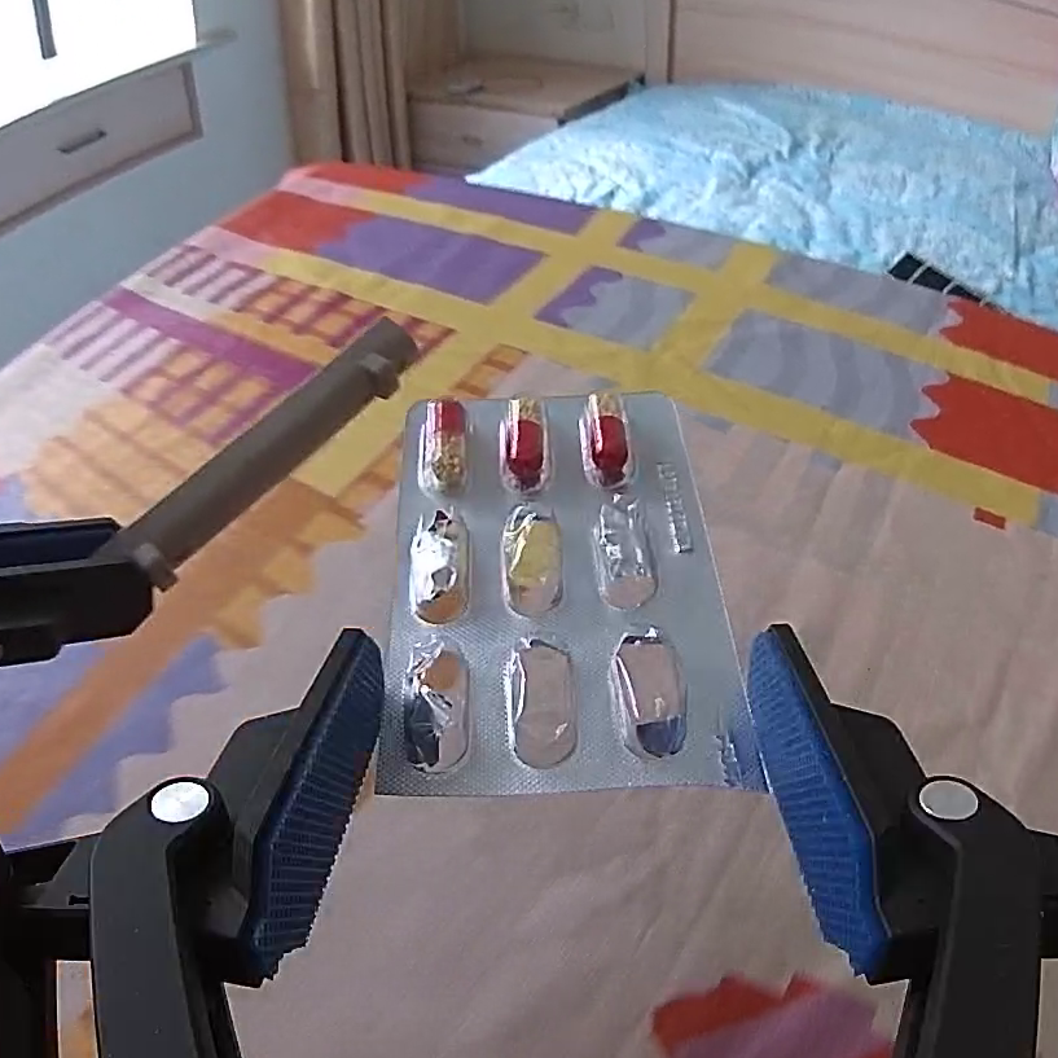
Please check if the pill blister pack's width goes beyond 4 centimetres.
yes

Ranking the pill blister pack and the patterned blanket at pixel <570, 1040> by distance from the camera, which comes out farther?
the patterned blanket

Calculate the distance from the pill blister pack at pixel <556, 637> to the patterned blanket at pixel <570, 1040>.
~11.4 centimetres

